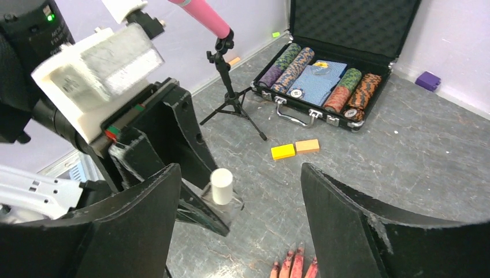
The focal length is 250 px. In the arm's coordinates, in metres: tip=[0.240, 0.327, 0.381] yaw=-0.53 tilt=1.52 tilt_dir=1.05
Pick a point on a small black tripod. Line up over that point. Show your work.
Small black tripod: pixel (225, 43)
Going straight down, the gripper lands at: (282, 267)
Offset right in the picture ≈ -0.065 m
Offset up in the picture ≈ 0.376 m
Picture right, in the arm's axes = (cos(yaw), sin(yaw)) = (cos(-0.53), sin(-0.53)) = (0.863, -0.506)
Picture up, in the arm's axes = (-sin(yaw), cos(yaw)) = (0.506, 0.863)
Move = offset right · picture right + offset up · picture up = -0.065 · (0.863, -0.506) + 0.376 · (0.506, 0.863) = (0.134, 0.357) m
New position = tip + move = (0.240, 0.327) + (0.134, 0.357) = (0.374, 0.684) m
Distance to move = √(0.134² + 0.357²) = 0.381 m
Lined up to begin with (within 0.02 m)? 0.381 ≥ 0.02, so no
